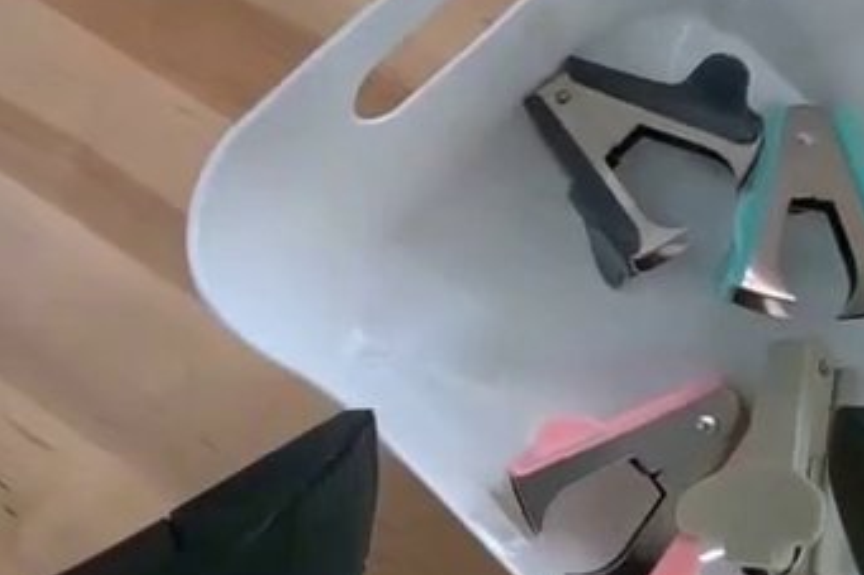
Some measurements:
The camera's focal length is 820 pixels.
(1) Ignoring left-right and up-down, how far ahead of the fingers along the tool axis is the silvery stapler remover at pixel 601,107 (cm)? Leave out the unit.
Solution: 10.2
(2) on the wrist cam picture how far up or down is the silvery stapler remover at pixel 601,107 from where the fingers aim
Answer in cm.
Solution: 2.9 up
